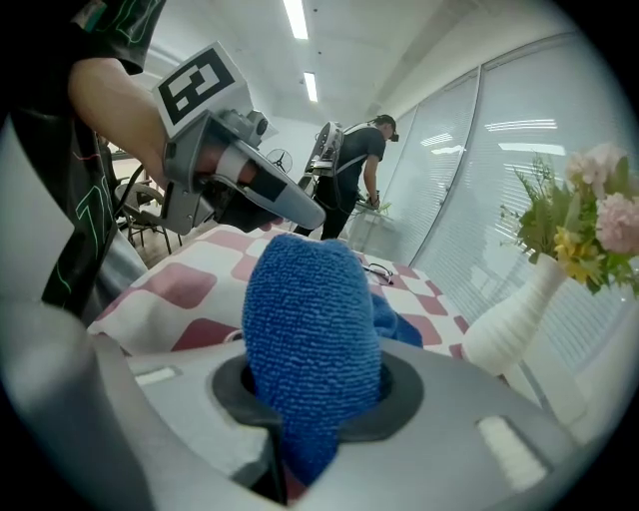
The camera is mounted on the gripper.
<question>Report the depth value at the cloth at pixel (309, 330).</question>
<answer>5.6 cm</answer>
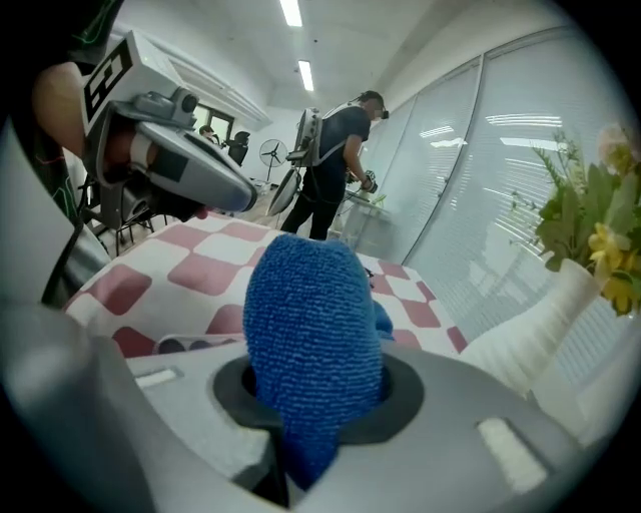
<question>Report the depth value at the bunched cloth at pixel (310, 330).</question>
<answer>5.5 cm</answer>
